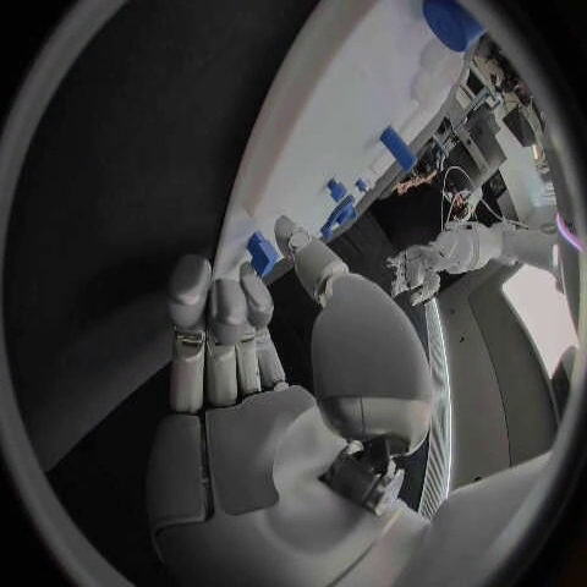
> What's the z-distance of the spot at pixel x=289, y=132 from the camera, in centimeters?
5.6cm
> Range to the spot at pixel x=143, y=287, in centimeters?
8.2cm
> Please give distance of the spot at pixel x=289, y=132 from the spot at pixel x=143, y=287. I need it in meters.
0.109m
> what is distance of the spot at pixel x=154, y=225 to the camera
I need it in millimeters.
60mm
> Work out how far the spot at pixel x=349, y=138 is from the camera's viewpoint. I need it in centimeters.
8.8cm
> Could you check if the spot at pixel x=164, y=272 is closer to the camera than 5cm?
no
